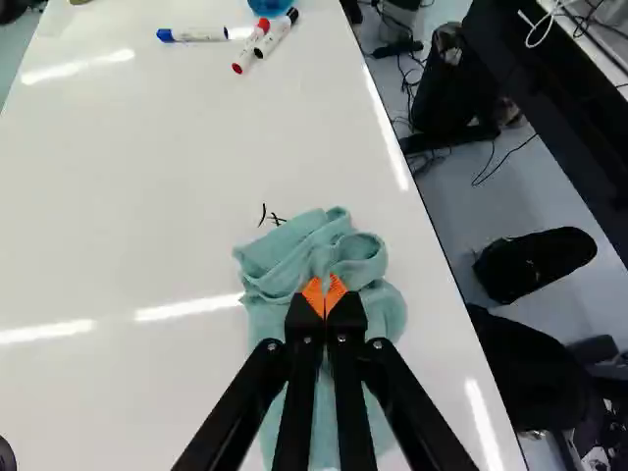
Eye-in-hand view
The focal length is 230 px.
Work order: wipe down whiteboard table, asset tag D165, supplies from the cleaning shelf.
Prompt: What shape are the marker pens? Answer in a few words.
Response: Long, thin cylinders

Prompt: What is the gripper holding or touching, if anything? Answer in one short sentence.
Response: The gripper is touching a crumpled teal cloth.

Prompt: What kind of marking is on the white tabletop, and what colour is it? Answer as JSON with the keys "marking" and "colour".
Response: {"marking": "short pen-like strokes", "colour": "black"}

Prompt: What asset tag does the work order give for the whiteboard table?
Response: D165

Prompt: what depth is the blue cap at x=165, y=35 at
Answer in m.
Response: 0.376

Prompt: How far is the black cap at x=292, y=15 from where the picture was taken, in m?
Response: 0.387

